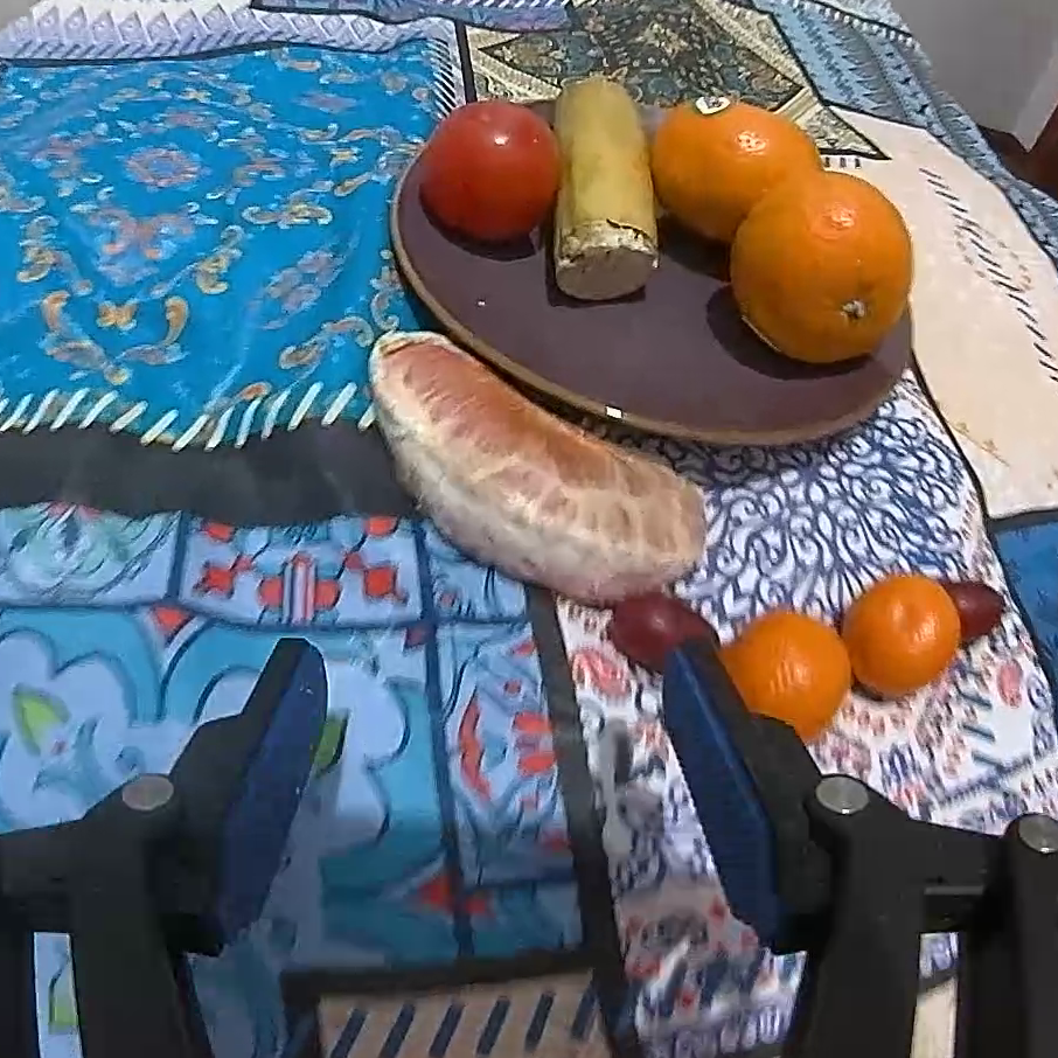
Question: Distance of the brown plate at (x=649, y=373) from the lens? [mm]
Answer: Roughly 217 mm.

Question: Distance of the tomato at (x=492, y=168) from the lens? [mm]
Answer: Roughly 220 mm.

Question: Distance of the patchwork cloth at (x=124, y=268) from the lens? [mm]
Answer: Roughly 215 mm.

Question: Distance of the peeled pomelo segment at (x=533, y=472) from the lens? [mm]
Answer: Roughly 178 mm.

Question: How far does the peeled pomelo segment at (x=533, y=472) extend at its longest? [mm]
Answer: I'd say 93 mm.

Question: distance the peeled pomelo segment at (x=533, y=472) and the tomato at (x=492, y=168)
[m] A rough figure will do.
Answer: ~0.11 m

